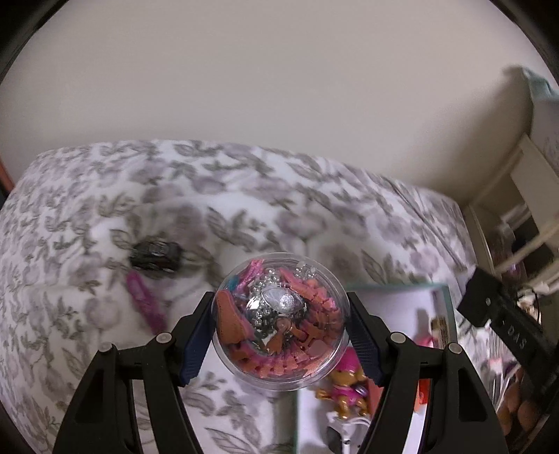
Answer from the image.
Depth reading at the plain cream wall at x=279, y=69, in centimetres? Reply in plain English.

25.7 centimeters, roughly.

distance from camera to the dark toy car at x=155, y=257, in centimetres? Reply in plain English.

Depth: 21.2 centimeters.

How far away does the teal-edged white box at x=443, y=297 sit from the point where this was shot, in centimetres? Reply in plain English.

The teal-edged white box at x=443, y=297 sits about 24.1 centimeters away.

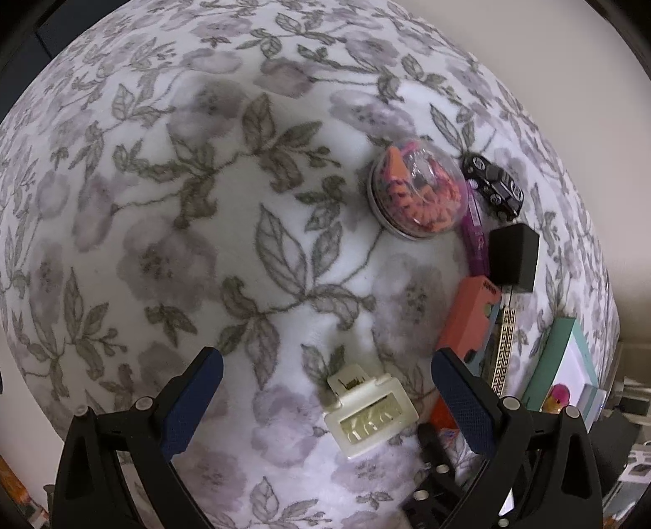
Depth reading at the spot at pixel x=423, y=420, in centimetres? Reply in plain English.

16.0 centimeters, roughly.

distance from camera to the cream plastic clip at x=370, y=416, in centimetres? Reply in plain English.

Depth: 12.8 centimeters.

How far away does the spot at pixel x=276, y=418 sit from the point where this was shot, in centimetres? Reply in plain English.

The spot at pixel x=276, y=418 sits about 14.1 centimeters away.

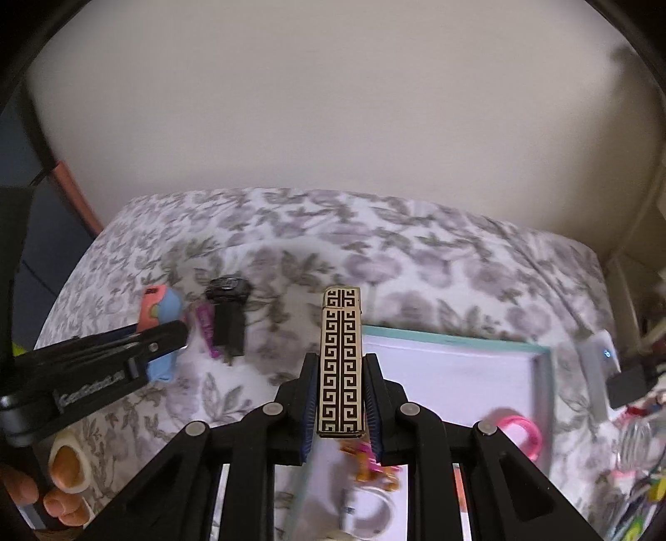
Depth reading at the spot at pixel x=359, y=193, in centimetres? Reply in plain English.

41.7 centimeters, roughly.

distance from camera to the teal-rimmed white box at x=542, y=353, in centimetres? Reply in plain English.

Depth: 20.9 centimeters.

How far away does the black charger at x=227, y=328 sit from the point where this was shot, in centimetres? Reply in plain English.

The black charger at x=227, y=328 sits about 25.5 centimeters away.

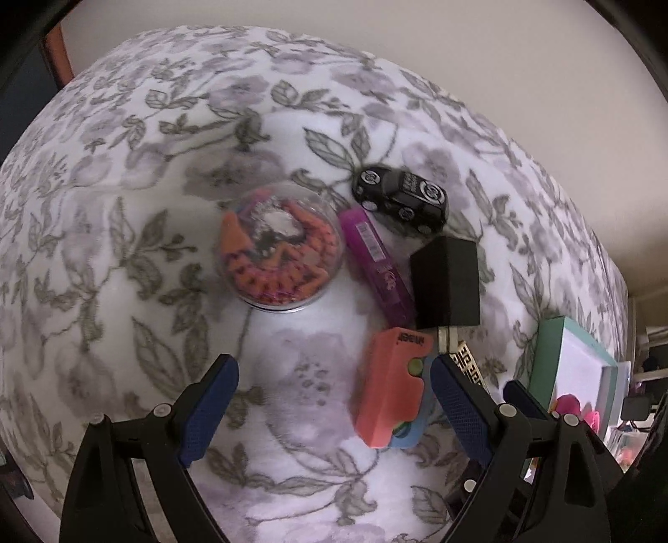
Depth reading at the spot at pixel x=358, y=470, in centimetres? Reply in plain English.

13.1 centimeters, roughly.

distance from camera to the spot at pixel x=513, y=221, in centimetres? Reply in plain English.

Depth: 20.5 centimeters.

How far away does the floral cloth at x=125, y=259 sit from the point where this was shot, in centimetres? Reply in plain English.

The floral cloth at x=125, y=259 sits about 13.3 centimeters away.

